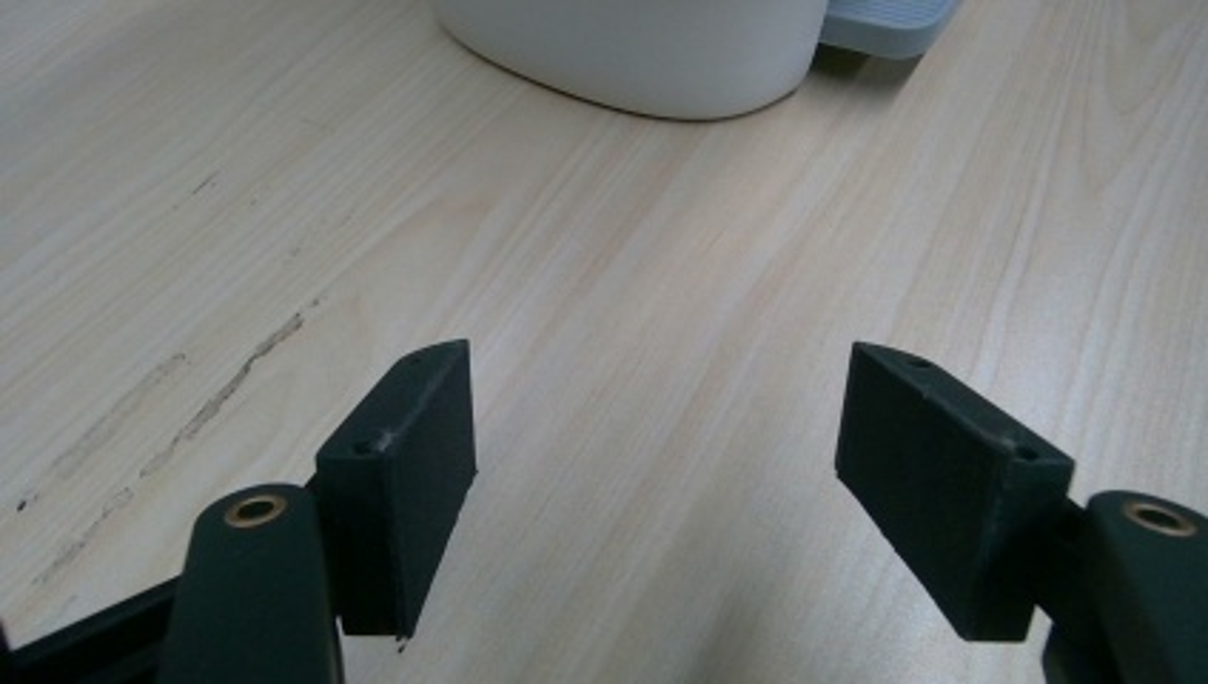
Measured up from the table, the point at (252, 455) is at 0.0 centimeters.
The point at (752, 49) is 2.9 centimeters above the table.
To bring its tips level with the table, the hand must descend 5.1 centimeters.
